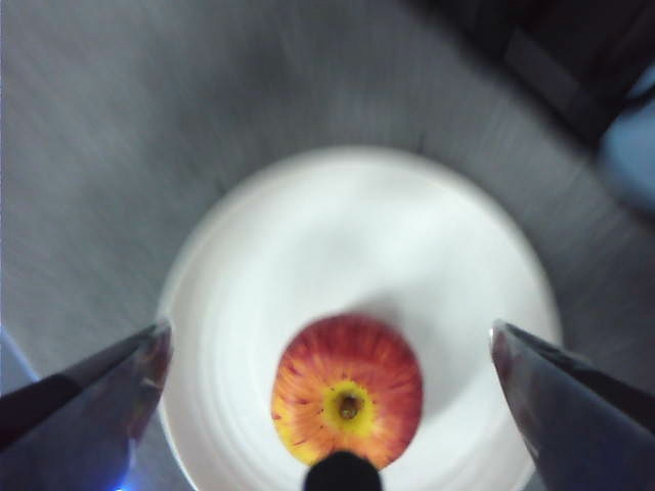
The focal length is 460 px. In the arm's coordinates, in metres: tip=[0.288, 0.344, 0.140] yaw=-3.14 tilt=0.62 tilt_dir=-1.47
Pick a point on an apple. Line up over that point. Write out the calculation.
Apple: at (348, 399)
Where the gripper would land: (342, 341)
Offset right in the image: about 0.003 m
Offset up in the image: about -0.022 m
Image right, in the arm's axes = (cos(yaw), sin(yaw)) = (cos(-3.14), sin(-3.14)) = (-1.000, -0.002)
Image up, in the arm's axes = (-sin(yaw), cos(yaw)) = (0.002, -1.000)
Move = offset right * image right + offset up * image up = 0.003 * (-1.000, -0.002) + (-0.022) * (0.002, -1.000) = (-0.003, 0.022) m
Goal = tip + move = (0.288, 0.344) + (-0.003, 0.022) = (0.285, 0.366) m
Distance to move = sqrt((-0.003)^2 + 0.022^2) = 0.022 m
Lined up to begin with (within 0.02 m)? 0.022 >= 0.02, so no
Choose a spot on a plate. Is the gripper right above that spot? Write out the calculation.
Plate: at (307, 256)
Where the gripper would land: (342, 341)
Offset right in the image: about -0.022 m
Offset up in the image: about 0.048 m
Image right, in the arm's axes = (cos(yaw), sin(yaw)) = (cos(-3.14), sin(-3.14)) = (-1.000, -0.002)
Image up, in the arm's axes = (-sin(yaw), cos(yaw)) = (0.002, -1.000)
Move = offset right * image right + offset up * image up = -0.022 * (-1.000, -0.002) + 0.048 * (0.002, -1.000) = (0.022, -0.048) m
Goal = tip + move = (0.288, 0.344) + (0.022, -0.048) = (0.310, 0.296) m
Distance to move = sqrt(0.022^2 + (-0.048)^2) = 0.053 m
Lined up (within 0.02 m)? 0.053 >= 0.02, so no
